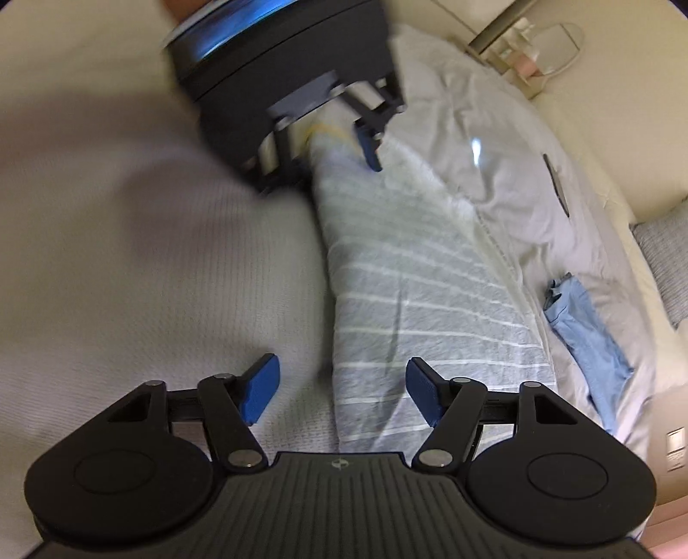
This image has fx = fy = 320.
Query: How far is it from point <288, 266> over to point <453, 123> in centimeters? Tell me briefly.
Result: Looks like 51.8cm.
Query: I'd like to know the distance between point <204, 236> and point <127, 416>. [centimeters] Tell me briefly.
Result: It's about 10.4cm.
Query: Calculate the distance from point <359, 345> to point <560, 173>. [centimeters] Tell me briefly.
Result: It comes to 78.7cm.
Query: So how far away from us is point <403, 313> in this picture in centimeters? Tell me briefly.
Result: The depth is 19.0cm.
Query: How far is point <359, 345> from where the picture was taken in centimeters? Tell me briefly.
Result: Somewhere near 16.4cm.
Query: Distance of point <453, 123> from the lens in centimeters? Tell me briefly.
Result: It's 51.4cm away.
